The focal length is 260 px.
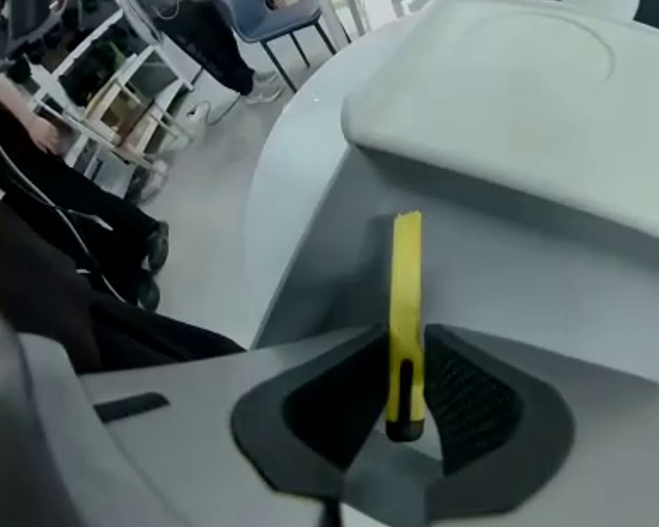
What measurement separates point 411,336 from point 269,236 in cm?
13.3

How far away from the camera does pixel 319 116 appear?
215mm

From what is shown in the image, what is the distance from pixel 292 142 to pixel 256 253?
4.03 inches

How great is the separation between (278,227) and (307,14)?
139.4cm

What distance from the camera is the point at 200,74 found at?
93.42 inches

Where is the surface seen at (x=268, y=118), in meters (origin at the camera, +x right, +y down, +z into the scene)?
(-0.470, -0.958, 1.618)

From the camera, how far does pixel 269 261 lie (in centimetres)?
19.4

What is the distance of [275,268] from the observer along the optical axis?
19.1 cm

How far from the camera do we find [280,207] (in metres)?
0.203

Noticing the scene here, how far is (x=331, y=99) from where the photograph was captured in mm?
216

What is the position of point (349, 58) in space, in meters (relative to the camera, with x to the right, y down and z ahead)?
(0.009, -0.221, 0.226)

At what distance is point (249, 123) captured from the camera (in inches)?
66.57

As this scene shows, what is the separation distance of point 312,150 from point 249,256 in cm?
9.9

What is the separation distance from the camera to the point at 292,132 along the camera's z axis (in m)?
0.222
